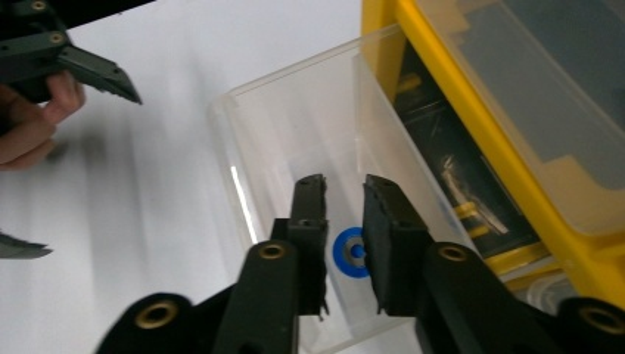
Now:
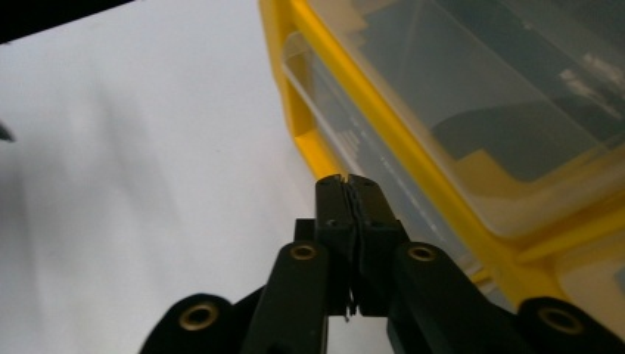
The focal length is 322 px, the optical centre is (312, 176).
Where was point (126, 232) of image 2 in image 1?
[213, 189]
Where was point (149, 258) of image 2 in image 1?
[231, 214]
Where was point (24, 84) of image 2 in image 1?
[133, 51]
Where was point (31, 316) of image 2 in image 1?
[138, 247]
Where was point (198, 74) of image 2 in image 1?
[282, 51]
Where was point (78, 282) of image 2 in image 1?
[174, 226]
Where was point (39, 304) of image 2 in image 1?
[144, 239]
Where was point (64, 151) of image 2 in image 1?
[164, 112]
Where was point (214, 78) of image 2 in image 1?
[296, 57]
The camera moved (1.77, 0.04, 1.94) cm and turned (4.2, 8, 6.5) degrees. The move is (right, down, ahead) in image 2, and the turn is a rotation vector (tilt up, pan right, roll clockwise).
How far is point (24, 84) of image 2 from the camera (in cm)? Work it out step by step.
Same point in image 1: (133, 51)
Lens distortion: small
With the camera's turn undone = (133, 51) rotated by (-4.2, -8, -6.5) degrees = (61, 92)
Parallax in x = 61 − 24 = 37 px
Pixels from centre = 61 − 312 = -251 px
Depth = (focal length × move right − pixels from centre × move ahead) ÷ parallax = (322 × 1.77 − (-251) × 1.94) ÷ 37 = (569.94 − (-486.94)) ÷ 37 = 1056.88 ÷ 37 = 28.6 cm
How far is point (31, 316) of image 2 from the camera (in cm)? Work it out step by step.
Same point in image 1: (138, 247)
Lens distortion: small
With the camera's turn undone = (138, 247) rotated by (-4.2, -8, -6.5) degrees = (82, 304)
Parallax in x = 82 − 31 = 51 px
Pixels from centre = 82 − 312 = -230 px
Depth = (focal length × move right − pixels from centre × move ahead) ÷ parallax = (322 × 1.77 − (-230) × 1.94) ÷ 51 = (569.94 − (-446.2)) ÷ 51 = 1016.14 ÷ 51 = 19.9 cm
